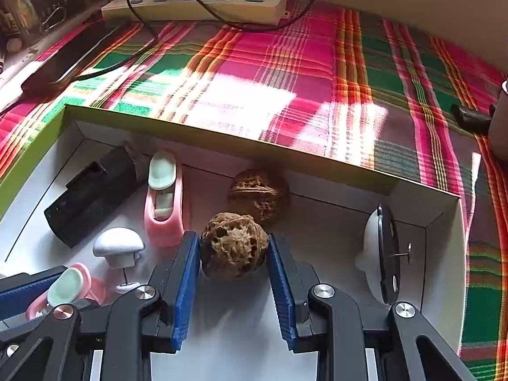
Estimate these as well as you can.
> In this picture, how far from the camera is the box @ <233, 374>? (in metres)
The z-distance from the camera to the box @ <233, 374> is 0.096 metres.
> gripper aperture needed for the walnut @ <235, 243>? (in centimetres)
The width across the walnut @ <235, 243> works out to 2.7 centimetres.
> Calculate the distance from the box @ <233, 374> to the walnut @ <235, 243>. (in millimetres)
The box @ <233, 374> and the walnut @ <235, 243> are 61 millimetres apart.
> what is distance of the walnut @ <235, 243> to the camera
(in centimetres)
Measured from the camera, the walnut @ <235, 243> is 10.5 centimetres away.
